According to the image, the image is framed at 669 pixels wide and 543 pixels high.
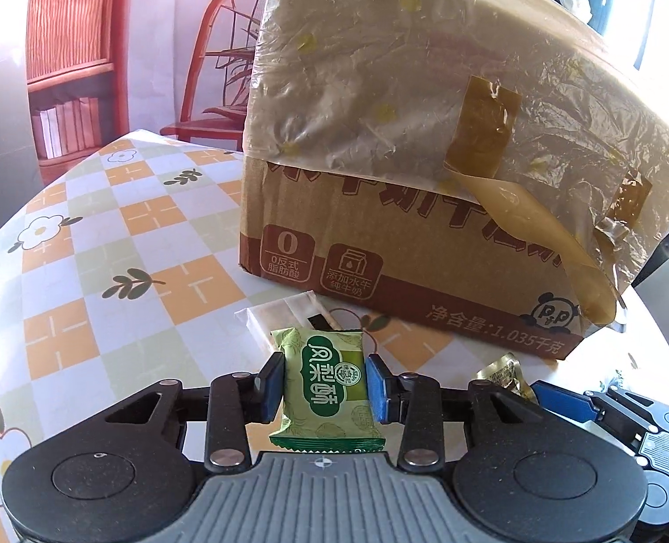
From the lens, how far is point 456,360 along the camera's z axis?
0.225 metres

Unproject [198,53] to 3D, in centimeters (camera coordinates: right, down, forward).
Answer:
(-24.1, -39.9, 46.6)

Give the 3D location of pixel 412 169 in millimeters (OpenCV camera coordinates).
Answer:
(41, -53, 164)

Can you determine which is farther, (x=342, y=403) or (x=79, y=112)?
(x=79, y=112)

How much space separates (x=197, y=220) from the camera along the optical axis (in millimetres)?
284

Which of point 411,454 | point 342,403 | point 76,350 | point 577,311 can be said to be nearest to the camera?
point 411,454

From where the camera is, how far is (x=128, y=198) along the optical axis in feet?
0.952

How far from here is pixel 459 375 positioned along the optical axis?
0.708 ft

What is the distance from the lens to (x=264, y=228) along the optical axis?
0.692 ft

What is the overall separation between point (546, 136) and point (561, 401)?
6.85 inches

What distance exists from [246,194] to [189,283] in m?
0.082

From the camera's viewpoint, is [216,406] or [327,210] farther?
[327,210]

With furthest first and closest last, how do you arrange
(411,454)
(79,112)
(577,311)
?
(79,112), (577,311), (411,454)

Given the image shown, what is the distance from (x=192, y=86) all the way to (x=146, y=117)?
10.5cm

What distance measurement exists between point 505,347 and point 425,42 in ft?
0.737

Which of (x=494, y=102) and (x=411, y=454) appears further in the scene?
(x=494, y=102)

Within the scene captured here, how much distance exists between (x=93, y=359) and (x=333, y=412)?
0.156 m

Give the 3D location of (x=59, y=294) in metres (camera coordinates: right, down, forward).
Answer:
(-0.208, 0.015, 0.186)

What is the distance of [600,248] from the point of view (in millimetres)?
162

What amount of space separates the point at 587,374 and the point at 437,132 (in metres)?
0.268

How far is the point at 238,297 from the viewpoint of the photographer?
0.228 m

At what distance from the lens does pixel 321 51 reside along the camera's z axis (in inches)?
5.34

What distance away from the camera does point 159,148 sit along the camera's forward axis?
0.394 meters
